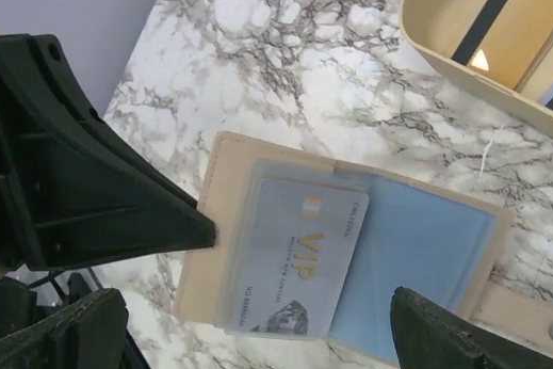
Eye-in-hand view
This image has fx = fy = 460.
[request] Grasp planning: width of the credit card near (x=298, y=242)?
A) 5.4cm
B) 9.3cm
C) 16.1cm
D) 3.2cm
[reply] A) 5.4cm
